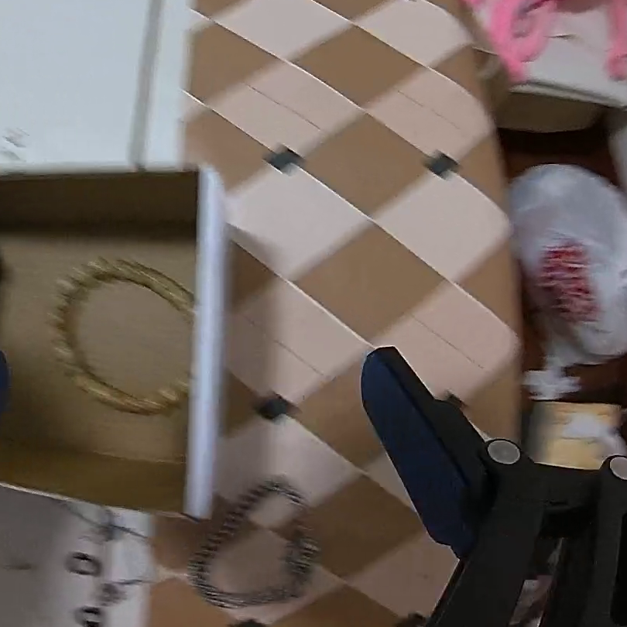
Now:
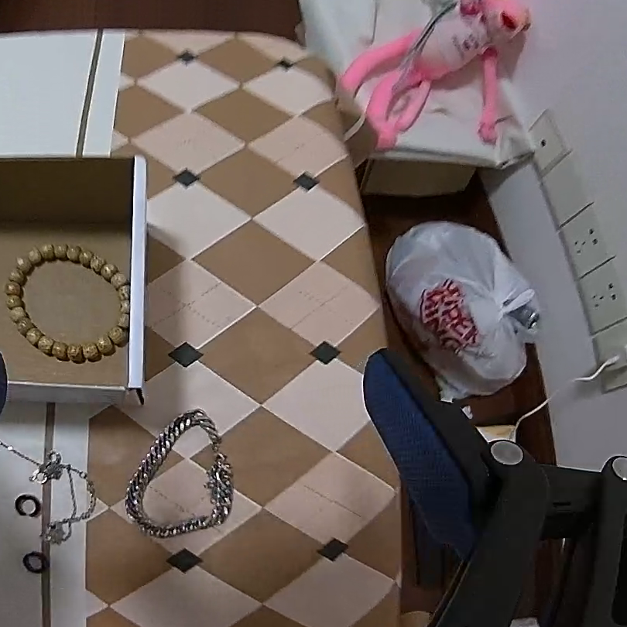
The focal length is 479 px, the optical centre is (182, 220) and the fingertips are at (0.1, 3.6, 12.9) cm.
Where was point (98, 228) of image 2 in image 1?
[168, 235]
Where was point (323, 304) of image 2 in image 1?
[451, 342]
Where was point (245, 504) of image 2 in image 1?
[325, 577]
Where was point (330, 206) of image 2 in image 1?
[469, 201]
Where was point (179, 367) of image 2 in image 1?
[263, 421]
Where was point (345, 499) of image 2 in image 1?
[433, 574]
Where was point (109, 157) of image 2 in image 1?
[166, 166]
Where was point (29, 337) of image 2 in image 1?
[77, 381]
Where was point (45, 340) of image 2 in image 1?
[97, 386]
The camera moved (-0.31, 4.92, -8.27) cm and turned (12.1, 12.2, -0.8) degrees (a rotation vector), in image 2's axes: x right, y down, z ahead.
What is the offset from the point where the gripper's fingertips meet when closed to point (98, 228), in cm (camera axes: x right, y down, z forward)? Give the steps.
In image 1: (168, 235)
Lens distortion: small
With the camera's turn undone = (168, 235) rotated by (-12.1, -12.2, 0.8) degrees = (60, 340)
Disparity in y = 340 − 228 = 112 px
Pixels from centre = 340 − 220 = 120 px
Depth = (focal length × move down − pixels from centre × move ahead) / disparity = (479 × 4.92 − 120 × (-8.27)) / 112 = (2356.68 − (-992.4)) / 112 = 3349.08 / 112 = 29.9 cm
Right of the camera = (x − centre x) × depth / focal length = (98 − 182) × 29.9 / 479 = -5.2 cm
Down from the camera = (y − centre y) × depth / focal length = (228 − 220) × 29.9 / 479 = 0.5 cm
From the fingertips = (right, down, depth) − fingertips = (-5.2, 0.5, 29.9) − (0.1, 3.6, 12.9) = (-5.3, -3.1, 17.0) cm
Is that point where the fingertips would close? no
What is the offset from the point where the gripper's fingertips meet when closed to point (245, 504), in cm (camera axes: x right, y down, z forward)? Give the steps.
In image 1: (325, 577)
Lens distortion: too large to triangulate
Depth ≈ 22.6 cm
Right of the camera ≈ 3.4 cm
Down from the camera ≈ 15.4 cm
From the fingertips = (right, down, depth) − fingertips = (3.4, 15.4, 22.6) − (0.1, 3.6, 12.9) = (3.3, 11.8, 9.7) cm
Is that point where the fingertips would close? no
